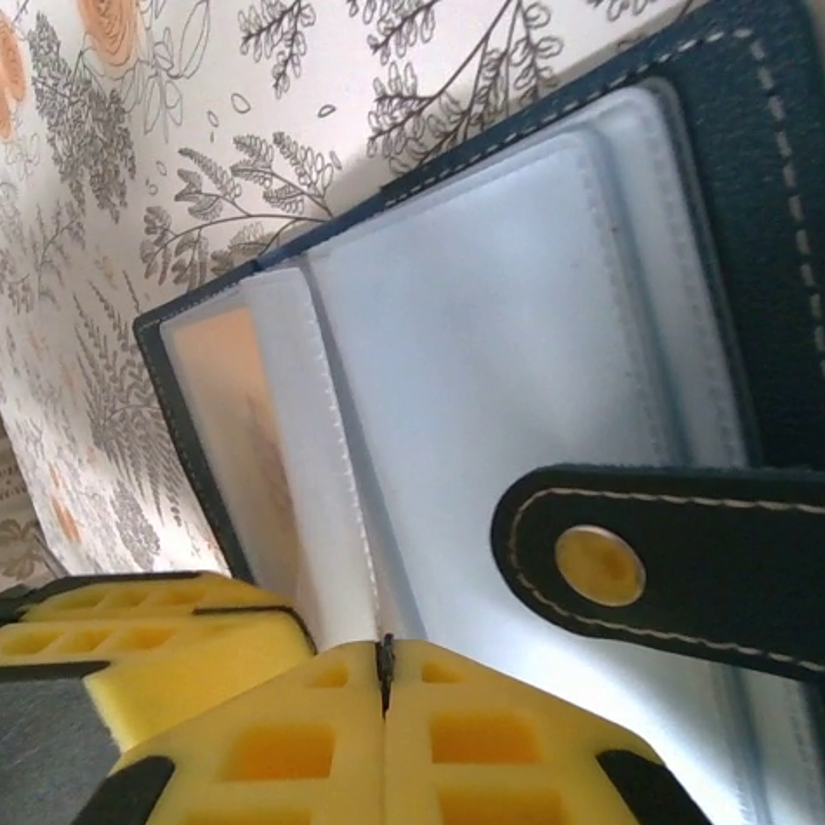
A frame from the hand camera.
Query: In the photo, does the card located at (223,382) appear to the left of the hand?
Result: Yes.
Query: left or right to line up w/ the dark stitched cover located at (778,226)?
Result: Right.
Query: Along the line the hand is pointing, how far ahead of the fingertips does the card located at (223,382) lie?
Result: ~0.074m.
